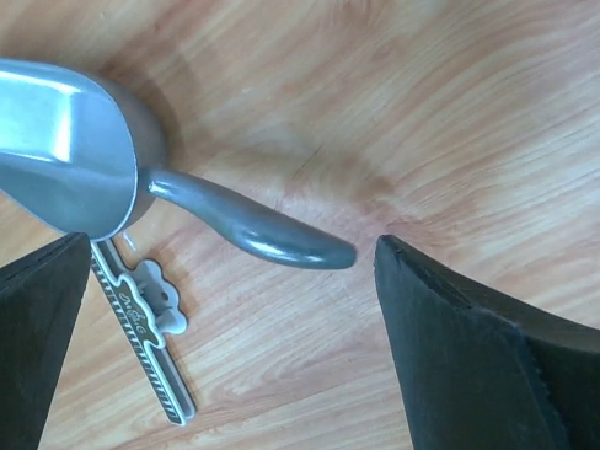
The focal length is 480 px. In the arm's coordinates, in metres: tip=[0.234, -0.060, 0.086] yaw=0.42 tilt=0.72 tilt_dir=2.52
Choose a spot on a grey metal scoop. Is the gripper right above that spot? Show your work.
Grey metal scoop: pixel (55, 135)
Where the gripper would land: (270, 215)
Offset right in the image ≈ -0.141 m
Offset up in the image ≈ 0.015 m
Image right, in the arm's axes = (cos(yaw), sin(yaw)) = (cos(0.42), sin(0.42)) = (0.913, 0.408)
Image up, in the arm's axes = (-sin(yaw), cos(yaw)) = (-0.408, 0.913)
Move = offset right * image right + offset up * image up = -0.141 * (0.913, 0.408) + 0.015 * (-0.408, 0.913) = (-0.135, -0.044) m
Goal = tip + move = (0.234, -0.060) + (-0.135, -0.044) = (0.099, -0.104) m
Distance to move = sqrt((-0.135)^2 + (-0.044)^2) = 0.142 m
Lined up (within 0.02 m)? 0.142 >= 0.02, so no
